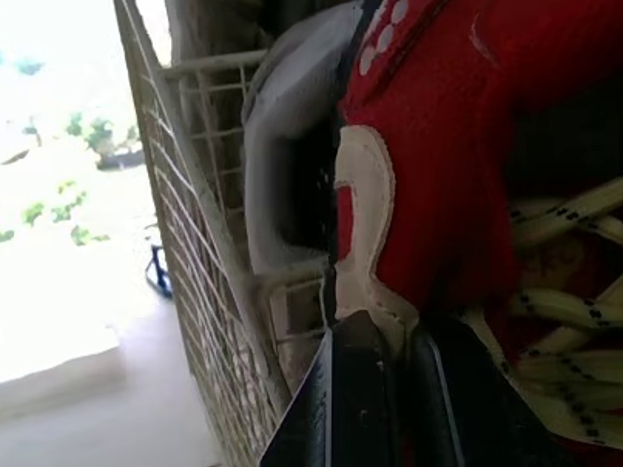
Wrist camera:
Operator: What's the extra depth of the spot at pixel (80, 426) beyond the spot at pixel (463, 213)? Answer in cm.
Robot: 26.1 centimetres.
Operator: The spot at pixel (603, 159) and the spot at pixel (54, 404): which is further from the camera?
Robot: The spot at pixel (54, 404).
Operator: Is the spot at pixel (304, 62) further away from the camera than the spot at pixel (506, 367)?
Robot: Yes.
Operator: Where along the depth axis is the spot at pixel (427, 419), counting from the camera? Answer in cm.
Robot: 6.9 centimetres.
